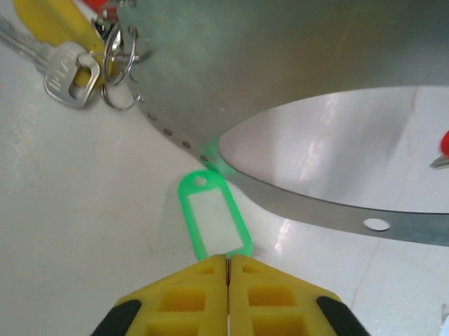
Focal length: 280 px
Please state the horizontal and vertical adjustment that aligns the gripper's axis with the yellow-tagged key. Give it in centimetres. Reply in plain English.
7.2 cm left and 7.8 cm up in the gripper's own frame.
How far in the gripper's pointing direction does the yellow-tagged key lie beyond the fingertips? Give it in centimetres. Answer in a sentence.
That'd be 5.8 cm.
